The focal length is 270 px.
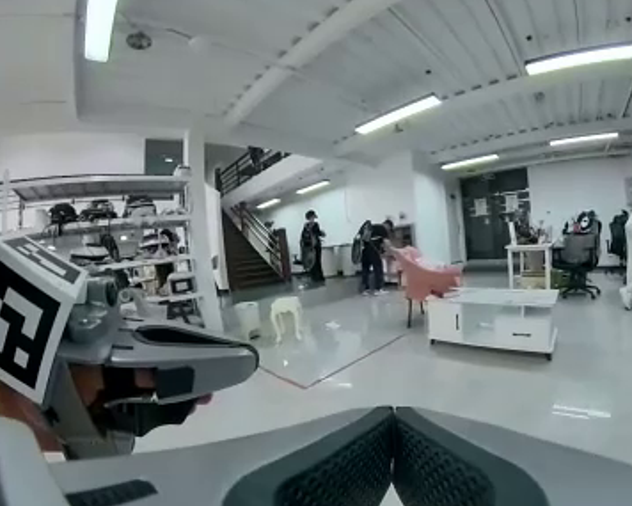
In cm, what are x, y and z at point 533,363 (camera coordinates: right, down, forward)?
(143.2, 74.5, 131.8)

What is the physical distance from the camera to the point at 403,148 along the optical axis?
5.185 meters

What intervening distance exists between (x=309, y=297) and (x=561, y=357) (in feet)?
12.406

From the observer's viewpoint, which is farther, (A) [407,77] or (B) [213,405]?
(A) [407,77]

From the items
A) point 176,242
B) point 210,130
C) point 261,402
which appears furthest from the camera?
point 210,130

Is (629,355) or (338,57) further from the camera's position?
(338,57)

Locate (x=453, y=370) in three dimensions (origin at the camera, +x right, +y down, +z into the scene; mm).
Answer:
(905, 805, 1549)

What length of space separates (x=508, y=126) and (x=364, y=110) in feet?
8.869

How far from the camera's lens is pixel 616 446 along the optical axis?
0.460 metres

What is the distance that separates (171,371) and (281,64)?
9.979 ft

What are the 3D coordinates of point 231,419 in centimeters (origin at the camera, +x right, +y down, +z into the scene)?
(-54.8, 96.0, 146.2)

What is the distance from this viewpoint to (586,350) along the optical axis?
3.994 ft

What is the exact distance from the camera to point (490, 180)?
190.22 inches

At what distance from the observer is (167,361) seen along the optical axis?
16.5 cm

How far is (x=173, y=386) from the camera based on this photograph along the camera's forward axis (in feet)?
0.542

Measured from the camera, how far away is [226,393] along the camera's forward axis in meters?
1.828

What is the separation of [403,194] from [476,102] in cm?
234.9

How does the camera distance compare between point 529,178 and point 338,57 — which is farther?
point 529,178

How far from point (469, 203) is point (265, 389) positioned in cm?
543.0

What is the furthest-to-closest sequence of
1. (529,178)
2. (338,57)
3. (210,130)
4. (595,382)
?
(529,178), (210,130), (338,57), (595,382)

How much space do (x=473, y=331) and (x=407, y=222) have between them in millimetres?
3528

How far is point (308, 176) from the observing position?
6076 mm

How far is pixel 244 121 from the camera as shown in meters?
3.972
